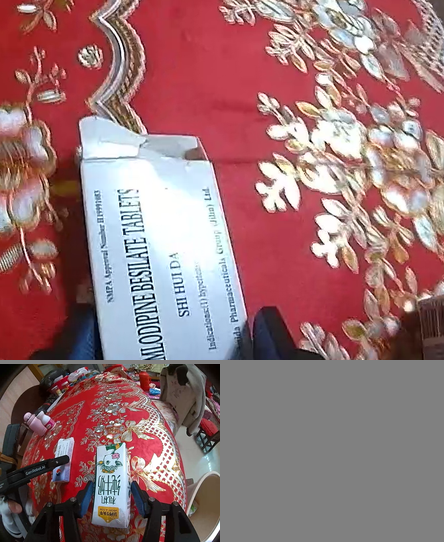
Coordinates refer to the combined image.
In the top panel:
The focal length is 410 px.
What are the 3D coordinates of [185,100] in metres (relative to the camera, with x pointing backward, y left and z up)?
(-0.172, 0.015, 0.034)

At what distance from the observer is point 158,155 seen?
132 mm

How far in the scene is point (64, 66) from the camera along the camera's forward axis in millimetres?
159

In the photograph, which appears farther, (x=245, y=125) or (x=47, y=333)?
(x=245, y=125)

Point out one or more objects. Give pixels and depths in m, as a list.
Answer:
- flat tablet box (176, 315): 0.112 m

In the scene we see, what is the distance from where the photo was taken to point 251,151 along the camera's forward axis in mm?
172

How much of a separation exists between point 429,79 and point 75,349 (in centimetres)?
27.2

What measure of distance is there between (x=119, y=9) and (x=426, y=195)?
18.4cm

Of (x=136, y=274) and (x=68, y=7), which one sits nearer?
(x=136, y=274)

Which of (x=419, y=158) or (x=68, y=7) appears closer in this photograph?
(x=68, y=7)

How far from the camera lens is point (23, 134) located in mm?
141

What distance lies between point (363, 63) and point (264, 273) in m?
0.149

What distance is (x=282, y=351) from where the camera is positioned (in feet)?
0.308

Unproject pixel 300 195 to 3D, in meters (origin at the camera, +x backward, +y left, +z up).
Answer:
(-0.171, -0.033, -0.006)

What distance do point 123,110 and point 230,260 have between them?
0.076 m

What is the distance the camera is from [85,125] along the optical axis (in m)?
0.126

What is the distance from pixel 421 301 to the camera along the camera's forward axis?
0.164 m

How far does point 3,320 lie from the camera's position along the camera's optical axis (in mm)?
112
